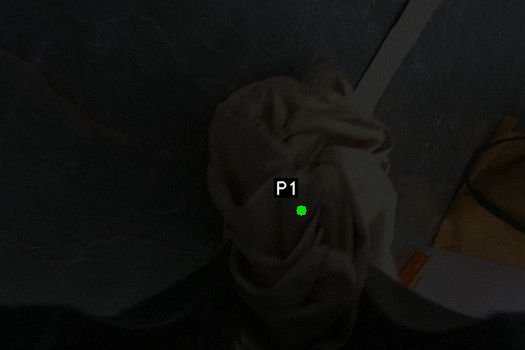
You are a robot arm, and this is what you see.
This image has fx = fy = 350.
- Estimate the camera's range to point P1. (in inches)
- 3.9 inches
